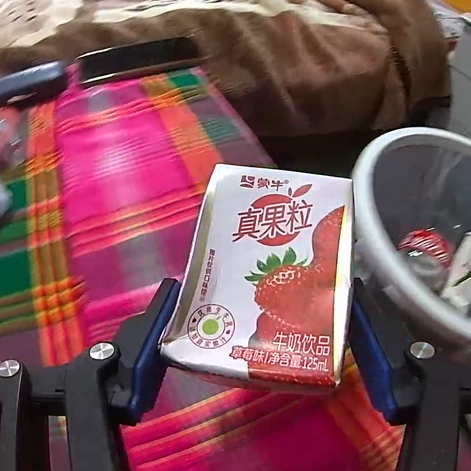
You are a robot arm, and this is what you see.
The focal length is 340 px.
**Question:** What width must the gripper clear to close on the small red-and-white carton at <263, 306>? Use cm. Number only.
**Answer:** 4.9

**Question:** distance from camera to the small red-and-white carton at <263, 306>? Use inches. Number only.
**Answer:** 3.6

